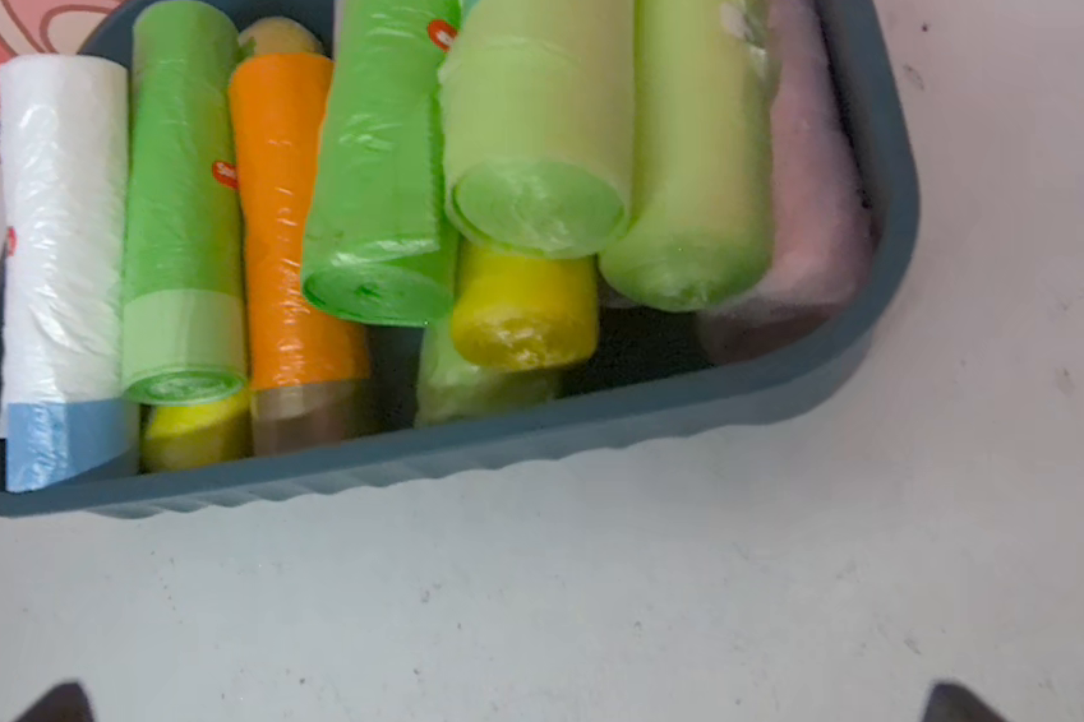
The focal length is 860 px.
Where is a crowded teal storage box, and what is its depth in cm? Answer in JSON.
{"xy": [642, 392], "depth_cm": 22.6}
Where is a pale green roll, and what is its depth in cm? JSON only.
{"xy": [693, 249], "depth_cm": 23.2}
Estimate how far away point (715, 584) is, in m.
0.266
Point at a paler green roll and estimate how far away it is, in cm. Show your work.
Position in the image: (183, 313)
Opposite edges: (128, 202), (238, 202)
Size in pixels = 238 − 128 = 110 px
Actual size ≈ 4.0 cm
Distance from the camera = focal length × actual size ÷ size in pixels = 860 × 4.0 ÷ 110 = 31.3 cm
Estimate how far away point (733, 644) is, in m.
0.256
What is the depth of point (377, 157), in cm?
24.1
